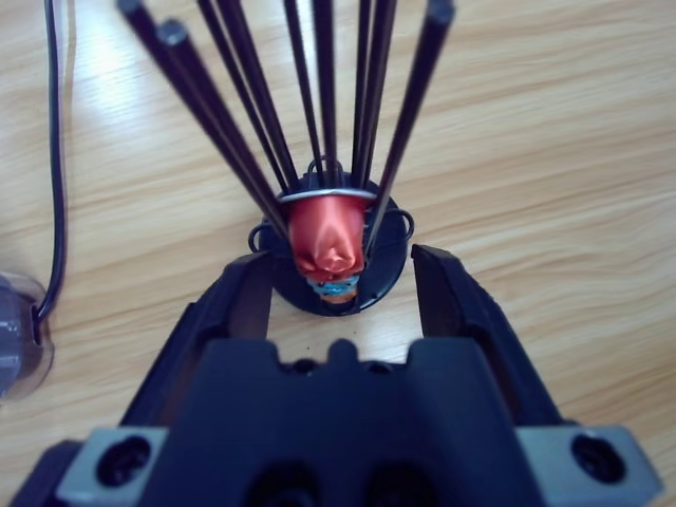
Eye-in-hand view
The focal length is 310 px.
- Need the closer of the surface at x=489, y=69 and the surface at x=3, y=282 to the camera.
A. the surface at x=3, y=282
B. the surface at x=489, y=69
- A.
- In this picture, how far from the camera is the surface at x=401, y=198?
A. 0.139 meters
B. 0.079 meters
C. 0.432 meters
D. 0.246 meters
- D.
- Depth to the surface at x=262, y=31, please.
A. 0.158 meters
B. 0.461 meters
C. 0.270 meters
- C.
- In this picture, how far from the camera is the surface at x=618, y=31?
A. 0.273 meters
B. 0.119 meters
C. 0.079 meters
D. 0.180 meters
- A.
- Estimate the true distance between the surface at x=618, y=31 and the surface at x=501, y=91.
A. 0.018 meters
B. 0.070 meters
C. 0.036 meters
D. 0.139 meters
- D.
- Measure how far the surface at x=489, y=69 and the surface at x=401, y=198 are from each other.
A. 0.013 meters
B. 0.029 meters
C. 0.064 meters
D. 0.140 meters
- D.
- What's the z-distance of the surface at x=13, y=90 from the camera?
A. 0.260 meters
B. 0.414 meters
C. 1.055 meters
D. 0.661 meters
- A.
